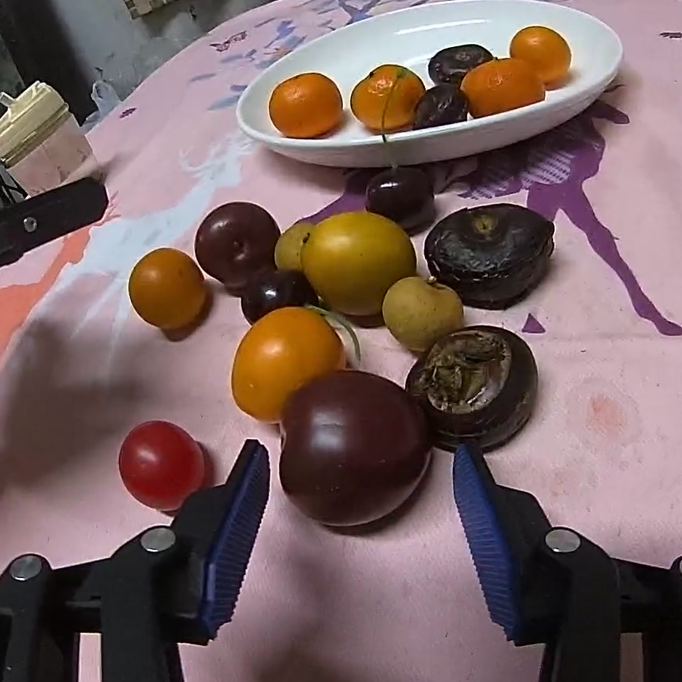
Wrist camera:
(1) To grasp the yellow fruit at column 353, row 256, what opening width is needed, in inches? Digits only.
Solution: 1.3
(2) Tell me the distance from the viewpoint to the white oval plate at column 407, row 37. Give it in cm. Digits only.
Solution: 33.8
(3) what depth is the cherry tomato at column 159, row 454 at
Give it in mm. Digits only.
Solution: 136
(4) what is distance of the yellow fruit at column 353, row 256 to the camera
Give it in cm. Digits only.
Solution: 15.4
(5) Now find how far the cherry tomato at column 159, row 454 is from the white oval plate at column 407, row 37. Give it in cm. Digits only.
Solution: 36.8
